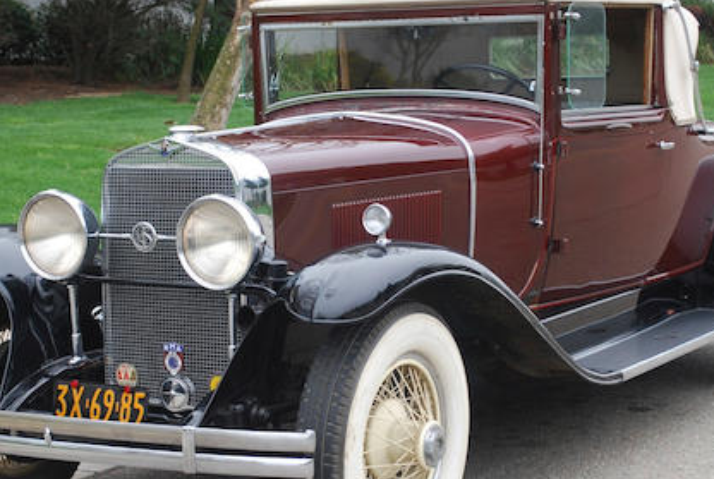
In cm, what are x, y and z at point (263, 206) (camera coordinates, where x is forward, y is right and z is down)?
(388, -29, -10)

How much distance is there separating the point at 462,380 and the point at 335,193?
74 centimetres

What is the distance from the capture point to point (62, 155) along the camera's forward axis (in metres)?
11.6

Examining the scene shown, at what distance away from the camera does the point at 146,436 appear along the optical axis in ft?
11.5

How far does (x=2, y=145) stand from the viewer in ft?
39.2

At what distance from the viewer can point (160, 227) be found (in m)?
4.01

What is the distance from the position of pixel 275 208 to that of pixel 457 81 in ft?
4.56

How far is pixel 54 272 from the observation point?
408 centimetres

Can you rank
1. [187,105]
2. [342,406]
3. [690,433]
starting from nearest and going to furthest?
1. [342,406]
2. [690,433]
3. [187,105]

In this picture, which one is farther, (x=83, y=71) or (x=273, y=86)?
(x=83, y=71)

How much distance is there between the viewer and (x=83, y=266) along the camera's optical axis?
408 cm

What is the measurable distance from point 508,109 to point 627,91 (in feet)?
2.68

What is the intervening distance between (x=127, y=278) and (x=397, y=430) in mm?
1010

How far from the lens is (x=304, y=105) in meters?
5.30

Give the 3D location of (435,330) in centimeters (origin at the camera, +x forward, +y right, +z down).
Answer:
(390, 24, 28)

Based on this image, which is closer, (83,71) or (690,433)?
(690,433)

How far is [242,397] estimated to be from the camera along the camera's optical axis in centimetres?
382

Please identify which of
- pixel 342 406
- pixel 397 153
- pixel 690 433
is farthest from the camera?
pixel 690 433

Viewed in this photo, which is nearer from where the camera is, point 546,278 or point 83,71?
point 546,278

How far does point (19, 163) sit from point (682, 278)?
6.74 metres

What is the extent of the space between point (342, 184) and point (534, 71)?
1.13 m

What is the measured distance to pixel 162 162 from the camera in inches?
157

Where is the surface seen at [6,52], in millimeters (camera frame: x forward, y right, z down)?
(21357, -5969, -3180)
